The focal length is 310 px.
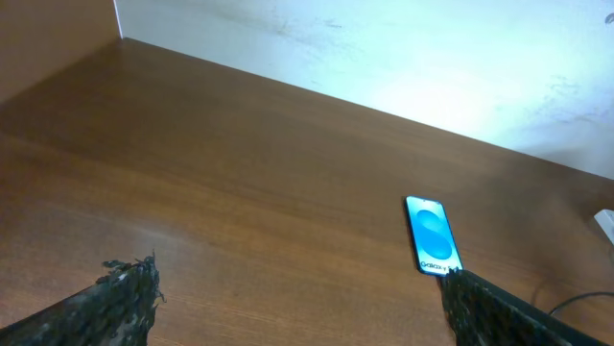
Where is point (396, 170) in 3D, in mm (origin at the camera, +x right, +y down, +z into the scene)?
(184, -6, 645)

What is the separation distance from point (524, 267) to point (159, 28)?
929mm

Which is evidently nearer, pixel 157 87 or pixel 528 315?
pixel 528 315

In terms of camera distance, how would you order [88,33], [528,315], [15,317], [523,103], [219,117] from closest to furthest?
[528,315]
[15,317]
[219,117]
[88,33]
[523,103]

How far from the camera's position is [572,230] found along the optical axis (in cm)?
63.8

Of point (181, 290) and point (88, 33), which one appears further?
point (88, 33)

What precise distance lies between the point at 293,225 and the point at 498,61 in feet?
1.96

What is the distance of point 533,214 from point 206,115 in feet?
2.32

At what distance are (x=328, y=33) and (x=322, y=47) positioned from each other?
3.5 cm

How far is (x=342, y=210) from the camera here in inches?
20.85

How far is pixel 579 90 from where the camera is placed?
70.6 centimetres

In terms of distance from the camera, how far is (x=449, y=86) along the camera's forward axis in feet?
2.44

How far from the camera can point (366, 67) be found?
0.75 meters

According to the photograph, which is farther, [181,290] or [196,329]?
[181,290]

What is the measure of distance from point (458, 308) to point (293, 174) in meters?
0.48

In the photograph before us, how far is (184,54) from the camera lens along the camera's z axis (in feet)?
2.58

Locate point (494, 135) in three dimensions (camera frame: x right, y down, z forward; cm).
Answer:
(49.1, -9.9, 81.2)

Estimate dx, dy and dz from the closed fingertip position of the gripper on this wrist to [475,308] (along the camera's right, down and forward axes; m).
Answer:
(0.046, 0.003, -0.012)

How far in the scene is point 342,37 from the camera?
2.330ft

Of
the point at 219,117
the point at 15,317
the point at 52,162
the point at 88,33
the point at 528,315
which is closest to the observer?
the point at 528,315

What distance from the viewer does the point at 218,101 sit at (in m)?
0.67

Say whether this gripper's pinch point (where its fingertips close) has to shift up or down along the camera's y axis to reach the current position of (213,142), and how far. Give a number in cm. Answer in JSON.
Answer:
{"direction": "up", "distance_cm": 9.1}

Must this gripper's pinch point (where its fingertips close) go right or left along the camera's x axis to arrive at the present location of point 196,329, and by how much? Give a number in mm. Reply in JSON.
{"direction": "left", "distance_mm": 124}

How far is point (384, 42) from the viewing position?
706 millimetres

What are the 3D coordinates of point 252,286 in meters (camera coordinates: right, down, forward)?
(-0.070, 0.144, 0.396)

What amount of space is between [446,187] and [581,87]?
409 mm

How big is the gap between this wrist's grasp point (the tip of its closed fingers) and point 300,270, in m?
0.35
